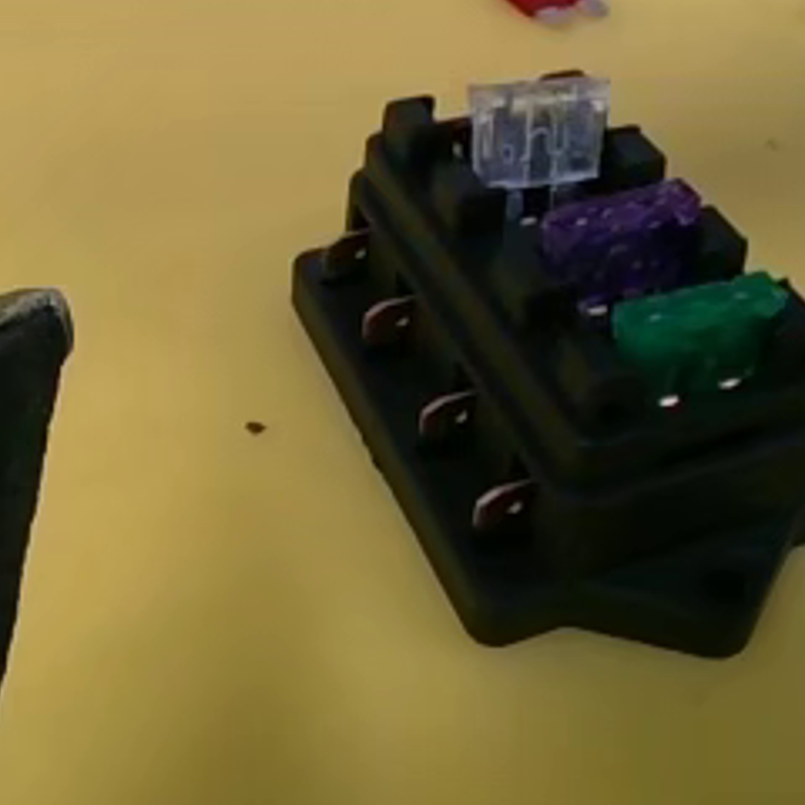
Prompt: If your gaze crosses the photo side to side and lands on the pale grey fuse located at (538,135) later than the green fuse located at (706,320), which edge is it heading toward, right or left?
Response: Left

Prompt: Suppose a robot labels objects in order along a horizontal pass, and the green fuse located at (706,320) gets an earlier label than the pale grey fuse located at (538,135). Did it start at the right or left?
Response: Right

